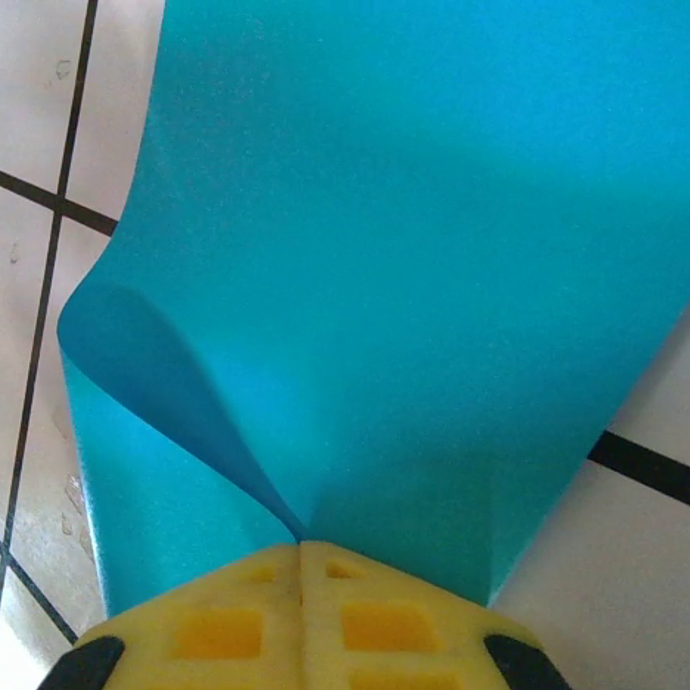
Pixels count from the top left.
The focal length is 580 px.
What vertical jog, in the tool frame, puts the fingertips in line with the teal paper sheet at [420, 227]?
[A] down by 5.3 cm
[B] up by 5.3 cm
B
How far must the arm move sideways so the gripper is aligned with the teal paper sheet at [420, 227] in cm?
right by 1.6 cm
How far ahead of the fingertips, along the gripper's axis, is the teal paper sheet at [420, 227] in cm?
1.0 cm
